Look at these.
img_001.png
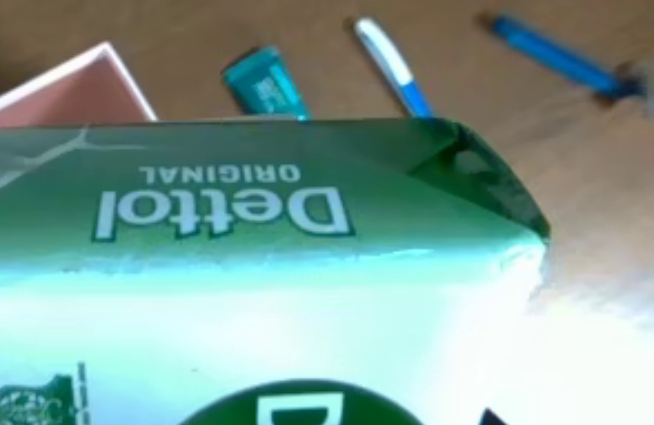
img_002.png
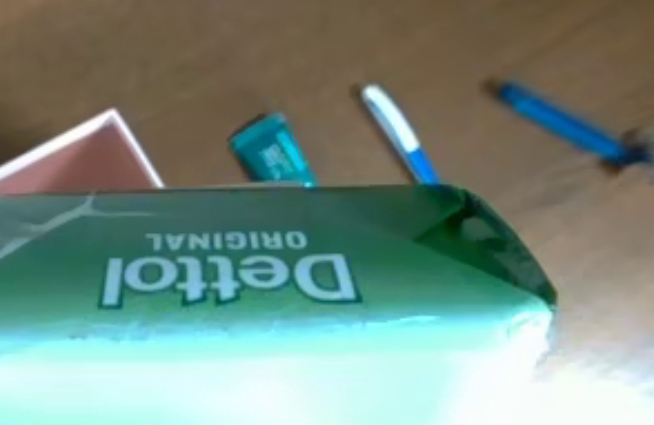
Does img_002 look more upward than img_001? yes
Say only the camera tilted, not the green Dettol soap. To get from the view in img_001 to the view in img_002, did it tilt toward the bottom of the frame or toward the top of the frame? toward the top of the frame
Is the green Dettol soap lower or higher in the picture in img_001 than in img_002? higher
